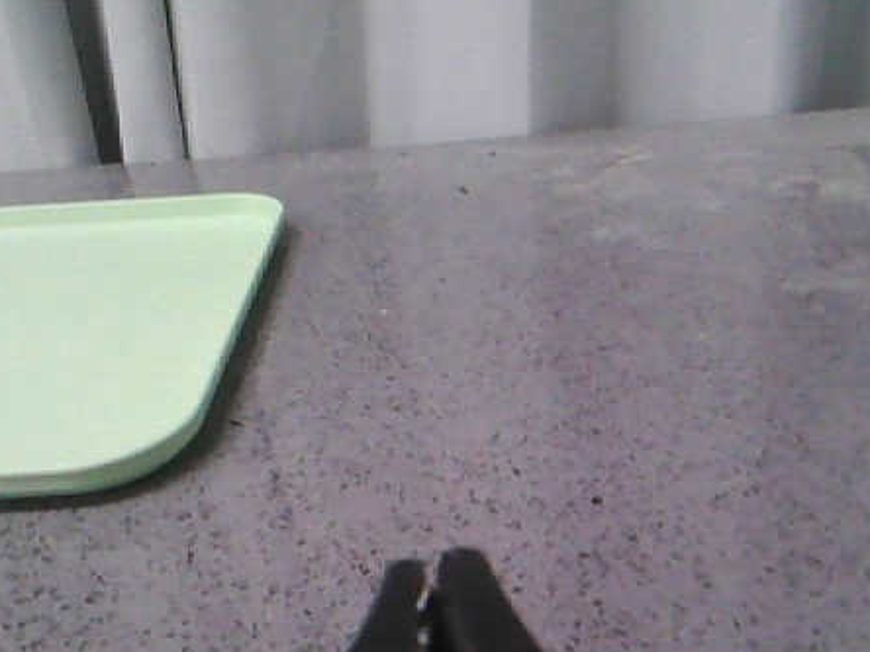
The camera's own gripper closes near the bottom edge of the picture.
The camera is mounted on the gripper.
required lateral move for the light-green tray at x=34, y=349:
Left
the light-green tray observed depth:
38 centimetres
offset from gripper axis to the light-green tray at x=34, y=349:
Left: 16 centimetres and down: 6 centimetres
